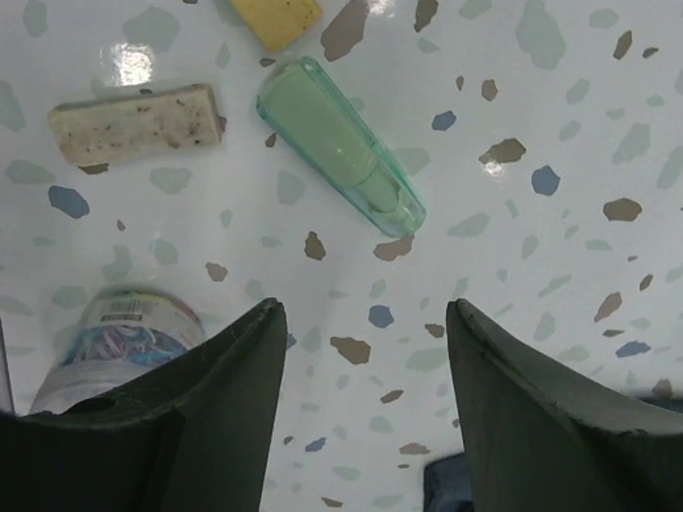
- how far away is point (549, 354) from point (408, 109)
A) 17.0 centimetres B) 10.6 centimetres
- A)
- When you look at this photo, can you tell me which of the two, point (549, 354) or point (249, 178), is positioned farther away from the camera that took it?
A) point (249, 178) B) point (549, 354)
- B)
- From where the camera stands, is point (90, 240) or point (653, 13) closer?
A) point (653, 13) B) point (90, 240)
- A)
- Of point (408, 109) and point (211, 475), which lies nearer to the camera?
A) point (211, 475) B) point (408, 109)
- A)
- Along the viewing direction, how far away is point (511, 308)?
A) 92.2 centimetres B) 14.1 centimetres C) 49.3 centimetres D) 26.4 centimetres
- D)
